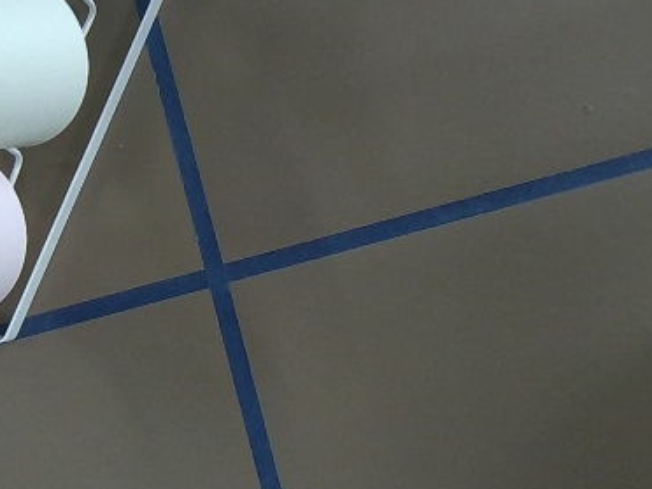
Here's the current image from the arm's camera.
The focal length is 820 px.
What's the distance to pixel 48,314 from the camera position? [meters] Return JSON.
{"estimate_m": 0.42}
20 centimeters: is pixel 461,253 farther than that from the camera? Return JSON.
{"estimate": true}
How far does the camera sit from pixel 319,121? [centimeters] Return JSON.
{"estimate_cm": 42}
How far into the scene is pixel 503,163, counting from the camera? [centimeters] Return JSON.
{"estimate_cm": 42}
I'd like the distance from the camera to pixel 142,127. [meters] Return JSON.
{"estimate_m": 0.42}
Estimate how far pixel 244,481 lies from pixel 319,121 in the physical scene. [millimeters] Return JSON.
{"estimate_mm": 187}
